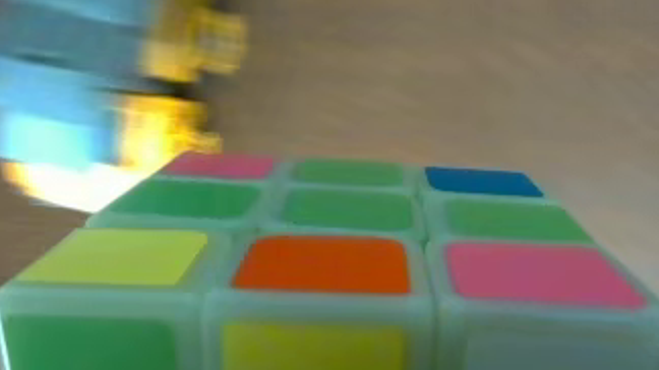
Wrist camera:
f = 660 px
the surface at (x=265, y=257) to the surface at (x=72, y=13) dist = 16 centimetres
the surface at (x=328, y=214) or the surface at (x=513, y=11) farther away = the surface at (x=513, y=11)
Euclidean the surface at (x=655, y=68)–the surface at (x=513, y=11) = 5 centimetres
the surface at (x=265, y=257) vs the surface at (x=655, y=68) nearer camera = the surface at (x=265, y=257)
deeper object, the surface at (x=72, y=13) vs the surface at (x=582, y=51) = the surface at (x=582, y=51)
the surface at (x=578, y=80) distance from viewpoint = 24 centimetres
